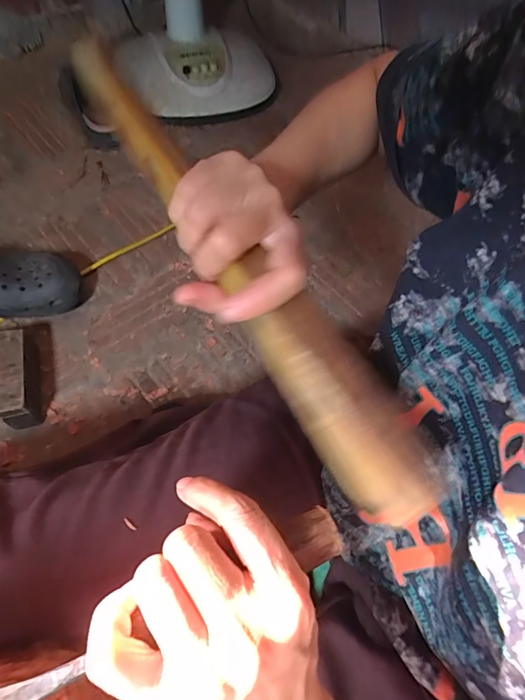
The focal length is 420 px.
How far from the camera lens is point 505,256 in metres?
0.234

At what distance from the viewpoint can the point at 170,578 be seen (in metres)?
0.163

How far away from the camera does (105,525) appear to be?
250mm

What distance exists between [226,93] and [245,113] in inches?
1.93

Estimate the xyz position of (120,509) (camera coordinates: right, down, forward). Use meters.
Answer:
(-0.086, 0.096, 0.257)

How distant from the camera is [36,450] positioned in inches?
19.54

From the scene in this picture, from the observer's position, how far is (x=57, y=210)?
2.118 ft

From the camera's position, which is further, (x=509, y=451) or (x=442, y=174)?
(x=442, y=174)

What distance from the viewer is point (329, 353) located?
0.217m

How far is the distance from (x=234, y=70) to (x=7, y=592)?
0.841m

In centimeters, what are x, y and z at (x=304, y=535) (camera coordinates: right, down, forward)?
(2.0, 8.6, 19.8)

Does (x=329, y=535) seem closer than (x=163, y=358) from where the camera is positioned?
Yes

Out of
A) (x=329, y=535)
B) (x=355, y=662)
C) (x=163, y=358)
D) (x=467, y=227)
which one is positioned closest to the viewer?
(x=329, y=535)

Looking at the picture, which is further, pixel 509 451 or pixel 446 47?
pixel 446 47

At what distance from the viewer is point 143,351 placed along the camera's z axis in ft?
1.856

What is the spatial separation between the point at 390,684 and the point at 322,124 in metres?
0.426

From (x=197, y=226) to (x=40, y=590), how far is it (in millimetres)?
214

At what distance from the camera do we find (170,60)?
698 mm

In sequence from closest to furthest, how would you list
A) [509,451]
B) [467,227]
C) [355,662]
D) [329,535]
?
1. [329,535]
2. [509,451]
3. [467,227]
4. [355,662]

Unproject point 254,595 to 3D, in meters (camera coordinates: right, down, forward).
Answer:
(-0.003, 0.095, 0.164)

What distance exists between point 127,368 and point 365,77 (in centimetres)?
41.3

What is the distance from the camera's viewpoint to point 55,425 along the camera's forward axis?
51.2cm

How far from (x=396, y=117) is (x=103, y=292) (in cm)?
43.9
